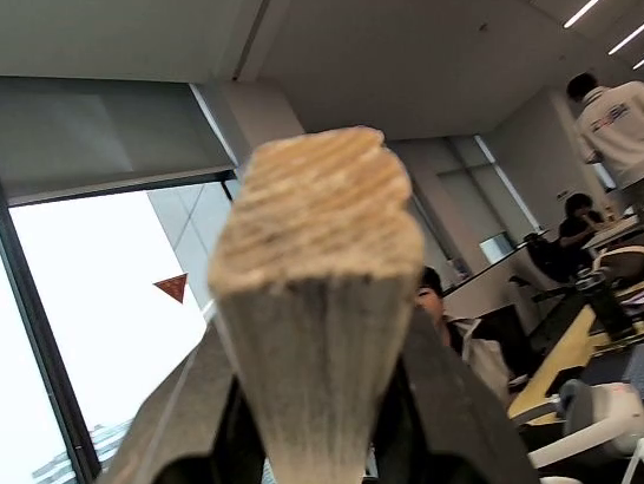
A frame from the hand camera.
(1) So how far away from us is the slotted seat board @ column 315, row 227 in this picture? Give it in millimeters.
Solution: around 59 mm
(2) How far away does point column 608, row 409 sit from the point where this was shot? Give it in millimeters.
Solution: around 539 mm
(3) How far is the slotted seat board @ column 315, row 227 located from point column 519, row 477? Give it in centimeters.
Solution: around 4.9 cm
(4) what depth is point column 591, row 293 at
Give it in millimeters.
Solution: around 1063 mm
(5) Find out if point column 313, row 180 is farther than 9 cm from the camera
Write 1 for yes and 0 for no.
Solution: 0
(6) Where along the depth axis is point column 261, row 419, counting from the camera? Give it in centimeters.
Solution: around 6.5 cm
